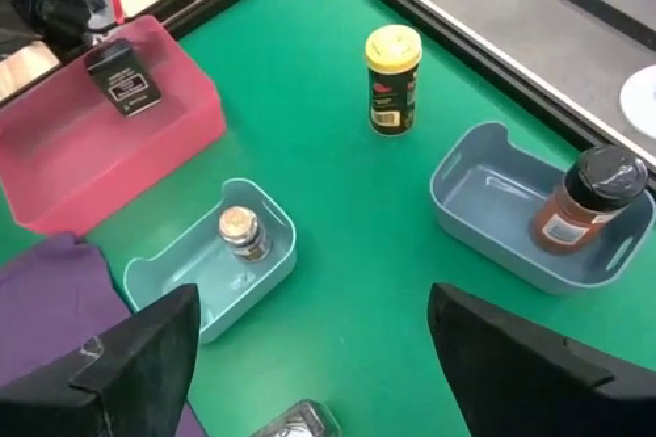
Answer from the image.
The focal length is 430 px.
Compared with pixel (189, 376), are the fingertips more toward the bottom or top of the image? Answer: The fingertips are nearer the top of the image than pixel (189, 376).
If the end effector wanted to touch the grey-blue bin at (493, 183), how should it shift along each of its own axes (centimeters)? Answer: Move 19.4 cm right, 4.3 cm down and 31.1 cm forward.
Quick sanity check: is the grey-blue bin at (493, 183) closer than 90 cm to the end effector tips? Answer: Yes.
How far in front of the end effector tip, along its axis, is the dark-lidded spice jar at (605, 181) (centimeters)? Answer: 19.0 cm along the approach axis.
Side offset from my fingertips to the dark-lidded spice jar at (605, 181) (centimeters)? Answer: Something like 21.1 cm right.
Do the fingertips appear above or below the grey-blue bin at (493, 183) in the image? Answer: In the image, the fingertips are below the grey-blue bin at (493, 183).
